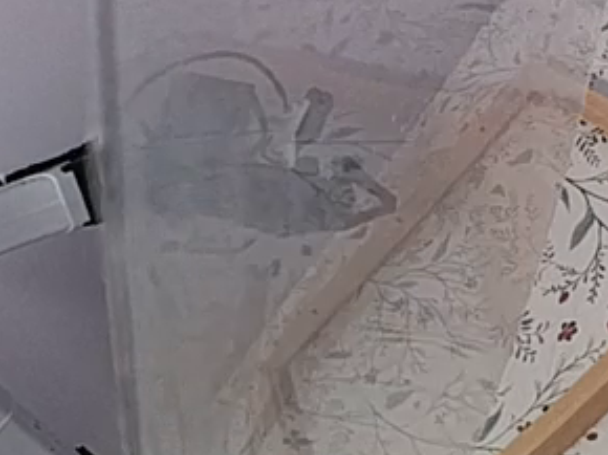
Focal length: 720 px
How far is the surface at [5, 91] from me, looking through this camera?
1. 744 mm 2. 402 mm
1
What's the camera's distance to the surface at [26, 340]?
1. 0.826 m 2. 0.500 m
1
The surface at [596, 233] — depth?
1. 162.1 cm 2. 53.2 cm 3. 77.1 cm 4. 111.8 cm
2
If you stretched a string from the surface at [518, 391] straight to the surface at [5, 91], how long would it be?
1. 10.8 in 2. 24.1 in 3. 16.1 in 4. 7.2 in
2
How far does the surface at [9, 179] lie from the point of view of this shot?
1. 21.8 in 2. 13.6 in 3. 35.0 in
1
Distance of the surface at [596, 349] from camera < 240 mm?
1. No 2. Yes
1
